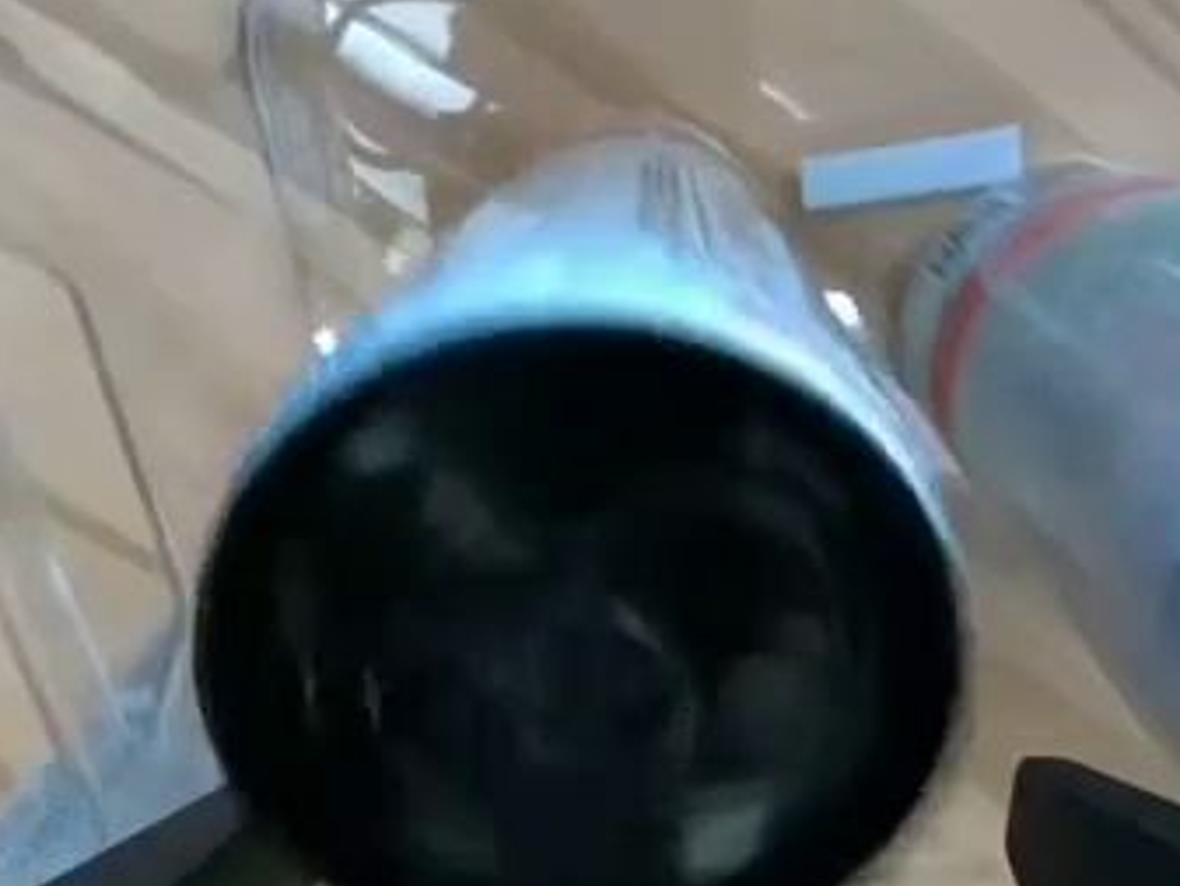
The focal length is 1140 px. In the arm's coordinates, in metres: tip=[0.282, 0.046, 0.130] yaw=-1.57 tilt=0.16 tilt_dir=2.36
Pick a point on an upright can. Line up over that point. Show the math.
Upright can: pixel (579, 646)
Going straight down, the gripper lands at: (683, 803)
Offset right in the picture ≈ -0.008 m
Offset up in the picture ≈ 0.025 m
Picture right, in the arm's axes = (cos(yaw), sin(yaw)) = (cos(-1.57), sin(-1.57)) = (0.001, -1.000)
Picture up, in the arm's axes = (-sin(yaw), cos(yaw)) = (1.000, 0.001)
Move = offset right × picture right + offset up × picture up = -0.008 × (0.001, -1.000) + 0.025 × (1.000, 0.001) = (0.025, 0.008) m
New position = tip + move = (0.282, 0.046) + (0.025, 0.008) = (0.307, 0.054) m
Distance to move = √(0.025² + 0.008²) = 0.026 m
Lined up already (within 0.02 m)? 0.026 ≥ 0.02, so no
